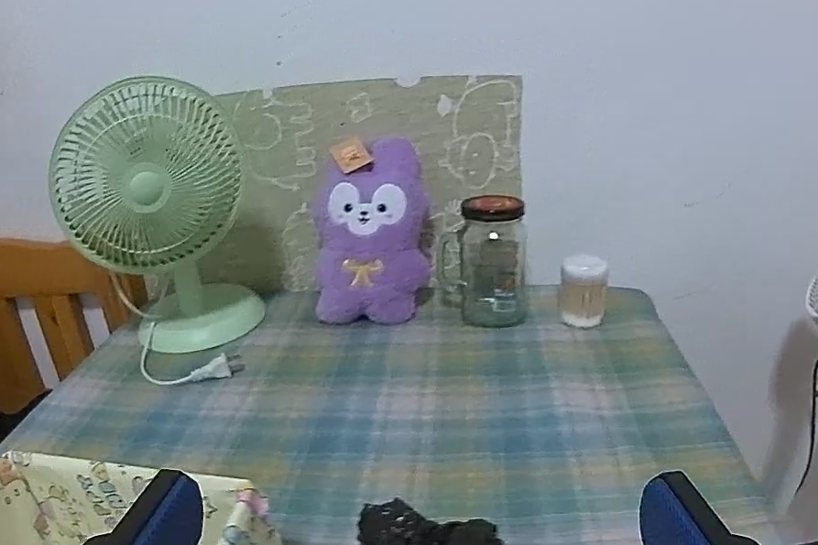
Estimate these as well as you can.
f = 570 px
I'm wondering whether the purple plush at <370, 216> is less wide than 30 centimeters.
yep

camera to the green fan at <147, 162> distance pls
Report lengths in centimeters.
around 50.0 centimeters

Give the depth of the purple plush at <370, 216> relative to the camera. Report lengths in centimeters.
around 64.1 centimeters

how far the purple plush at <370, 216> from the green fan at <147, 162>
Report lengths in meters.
around 0.259 meters

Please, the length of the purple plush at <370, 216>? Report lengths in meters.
around 0.183 meters

